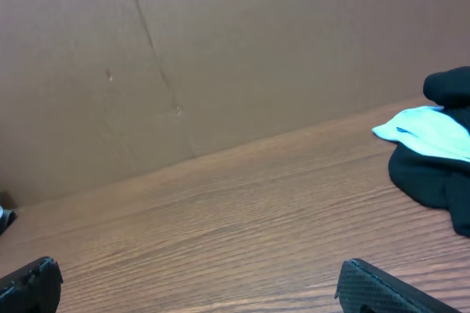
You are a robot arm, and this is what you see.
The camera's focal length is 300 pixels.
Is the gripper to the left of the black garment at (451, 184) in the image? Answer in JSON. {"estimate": true}
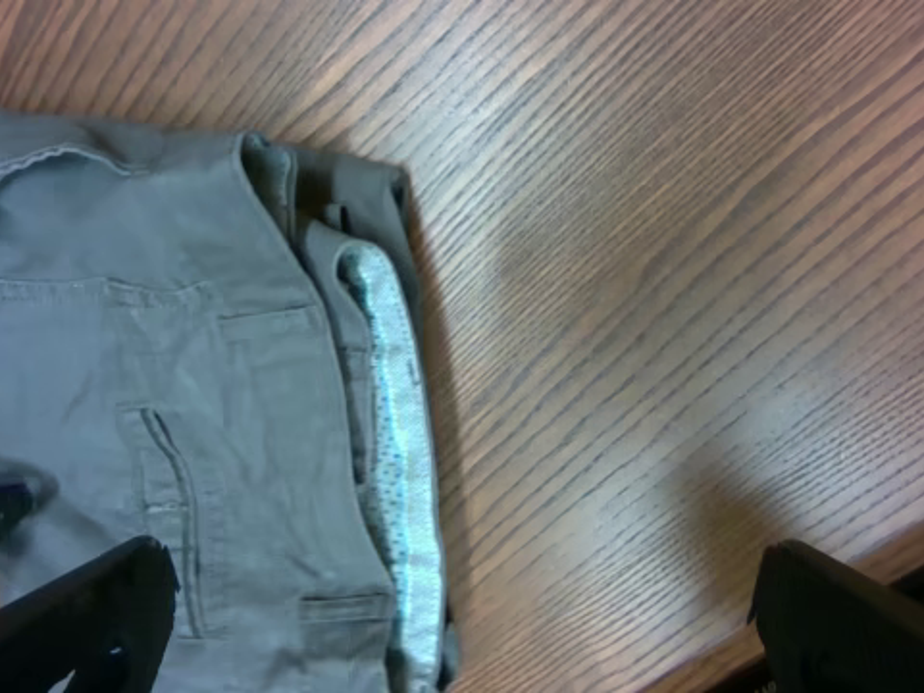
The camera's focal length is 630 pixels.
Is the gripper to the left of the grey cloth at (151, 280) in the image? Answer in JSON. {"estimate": false}
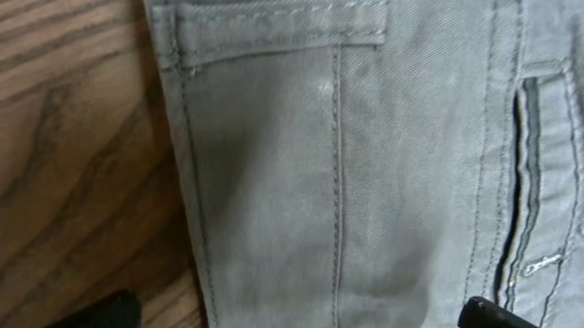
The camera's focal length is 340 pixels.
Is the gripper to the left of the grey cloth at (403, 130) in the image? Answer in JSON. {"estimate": true}
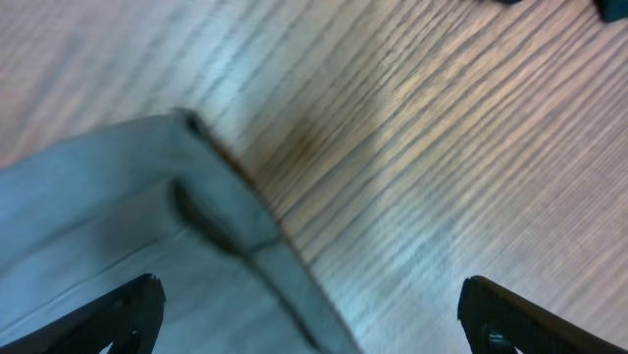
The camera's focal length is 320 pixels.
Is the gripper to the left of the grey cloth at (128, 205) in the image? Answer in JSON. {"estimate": false}
